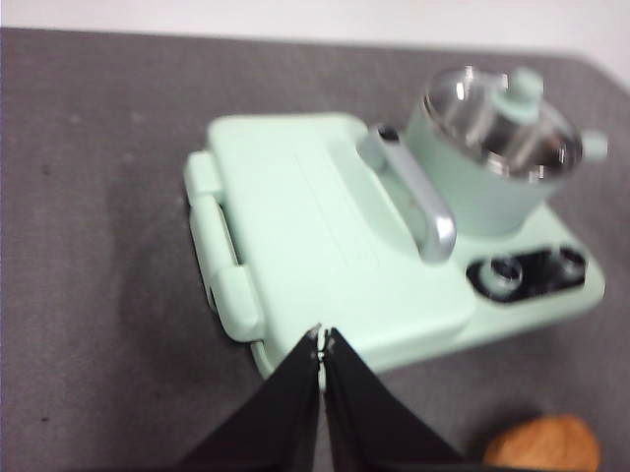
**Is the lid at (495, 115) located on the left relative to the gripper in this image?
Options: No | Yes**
No

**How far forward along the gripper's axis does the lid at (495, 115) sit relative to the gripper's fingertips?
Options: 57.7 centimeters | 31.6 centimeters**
31.6 centimeters

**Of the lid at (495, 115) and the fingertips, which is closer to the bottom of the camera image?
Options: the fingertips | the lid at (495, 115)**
the fingertips

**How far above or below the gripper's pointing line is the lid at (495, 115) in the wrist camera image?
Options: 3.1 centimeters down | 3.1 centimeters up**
3.1 centimeters up

